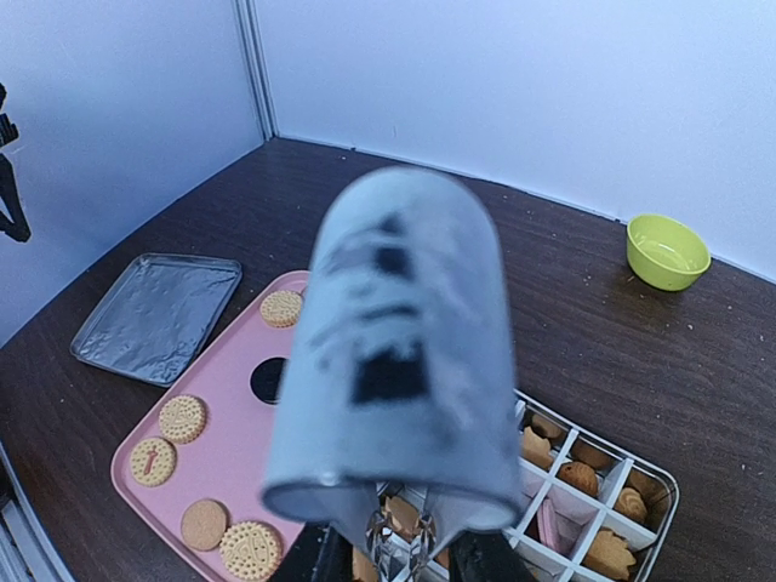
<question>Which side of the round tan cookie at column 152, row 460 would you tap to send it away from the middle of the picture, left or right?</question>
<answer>right</answer>
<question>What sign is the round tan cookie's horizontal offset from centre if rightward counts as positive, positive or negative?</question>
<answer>negative</answer>
